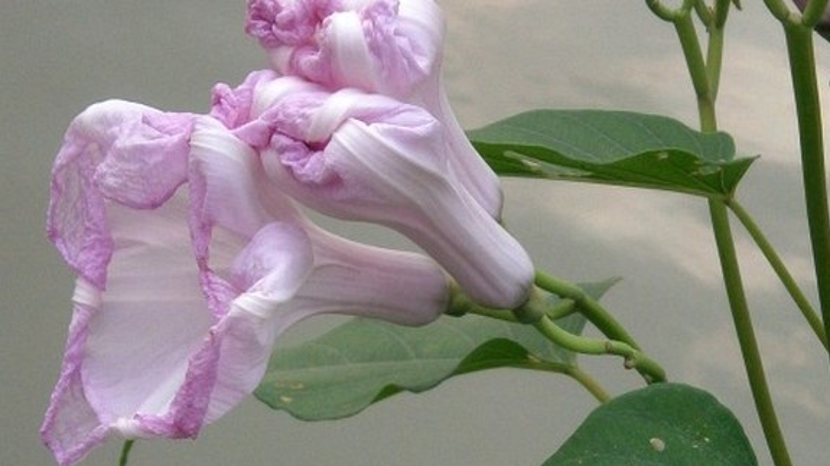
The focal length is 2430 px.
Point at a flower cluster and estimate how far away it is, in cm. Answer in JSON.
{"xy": [246, 225], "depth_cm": 41.2}
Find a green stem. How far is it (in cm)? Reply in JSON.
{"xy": [734, 271], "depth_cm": 52.8}
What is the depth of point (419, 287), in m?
0.445
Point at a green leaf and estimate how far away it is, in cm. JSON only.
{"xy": [402, 361], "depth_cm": 59.6}
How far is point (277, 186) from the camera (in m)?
0.416
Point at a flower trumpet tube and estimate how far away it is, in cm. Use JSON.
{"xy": [192, 274], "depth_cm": 42.8}
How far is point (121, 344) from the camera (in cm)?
42.3
